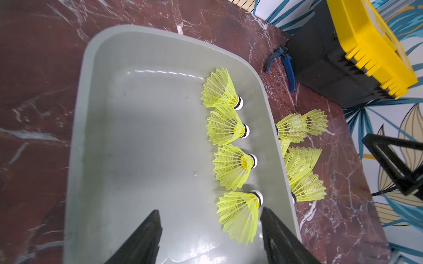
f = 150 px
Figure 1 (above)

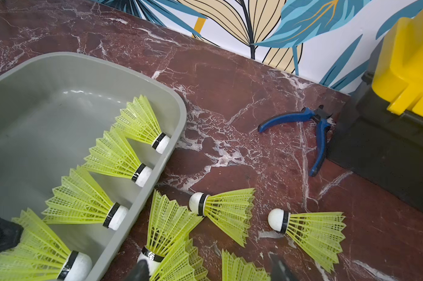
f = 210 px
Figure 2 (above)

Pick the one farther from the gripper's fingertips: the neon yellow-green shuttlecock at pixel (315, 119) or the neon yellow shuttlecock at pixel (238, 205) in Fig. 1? The neon yellow-green shuttlecock
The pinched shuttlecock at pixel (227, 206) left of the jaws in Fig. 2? No
